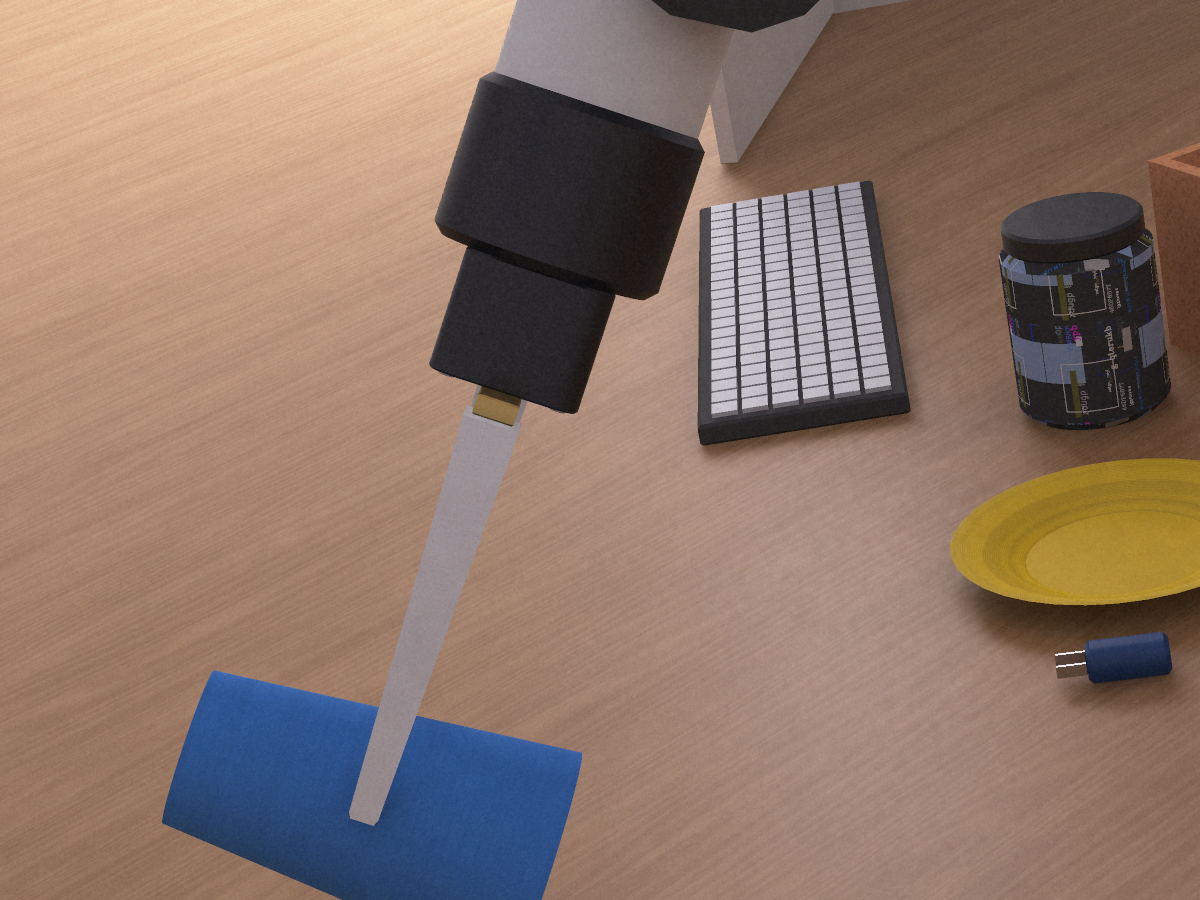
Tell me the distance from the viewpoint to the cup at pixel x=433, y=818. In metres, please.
0.86
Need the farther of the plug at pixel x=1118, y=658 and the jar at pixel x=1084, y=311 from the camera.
jar
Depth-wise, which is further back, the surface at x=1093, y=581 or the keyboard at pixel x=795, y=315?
keyboard at pixel x=795, y=315
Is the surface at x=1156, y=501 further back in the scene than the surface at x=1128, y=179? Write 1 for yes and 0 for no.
0
